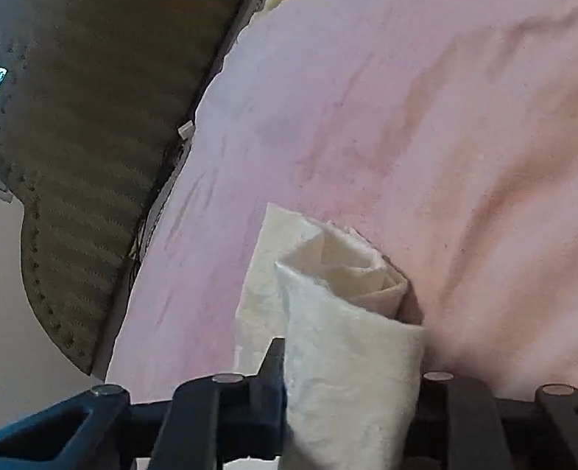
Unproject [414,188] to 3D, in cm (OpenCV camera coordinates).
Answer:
(4.4, -1.6, 18.8)

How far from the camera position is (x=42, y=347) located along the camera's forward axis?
4.731 feet

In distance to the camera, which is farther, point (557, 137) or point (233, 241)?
point (233, 241)

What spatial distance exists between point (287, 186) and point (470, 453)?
0.26 m

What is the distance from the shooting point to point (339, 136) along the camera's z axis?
0.913ft

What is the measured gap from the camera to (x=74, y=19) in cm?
149.8

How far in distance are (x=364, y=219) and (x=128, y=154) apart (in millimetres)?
1429

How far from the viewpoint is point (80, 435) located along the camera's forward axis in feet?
0.24

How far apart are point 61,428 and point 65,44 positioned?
5.453 ft

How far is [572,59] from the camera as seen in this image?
0.13m

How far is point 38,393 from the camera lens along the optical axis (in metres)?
1.43

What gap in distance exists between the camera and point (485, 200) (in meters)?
0.15

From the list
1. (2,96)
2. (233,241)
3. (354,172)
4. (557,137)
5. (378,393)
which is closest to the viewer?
(378,393)

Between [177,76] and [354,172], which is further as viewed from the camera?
[177,76]

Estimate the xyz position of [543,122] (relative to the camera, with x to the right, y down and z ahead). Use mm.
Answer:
(69, -31, 136)

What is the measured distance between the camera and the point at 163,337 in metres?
0.48

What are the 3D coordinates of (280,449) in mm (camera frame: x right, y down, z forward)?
(-2, 39, 95)

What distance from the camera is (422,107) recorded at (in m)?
0.21

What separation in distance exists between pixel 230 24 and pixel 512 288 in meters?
1.72

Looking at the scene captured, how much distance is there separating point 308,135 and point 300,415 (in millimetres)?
252

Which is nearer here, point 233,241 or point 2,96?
point 233,241

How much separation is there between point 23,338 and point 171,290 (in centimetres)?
113.7

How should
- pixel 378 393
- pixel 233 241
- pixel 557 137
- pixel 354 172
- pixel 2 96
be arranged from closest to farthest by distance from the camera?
1. pixel 378 393
2. pixel 557 137
3. pixel 354 172
4. pixel 233 241
5. pixel 2 96
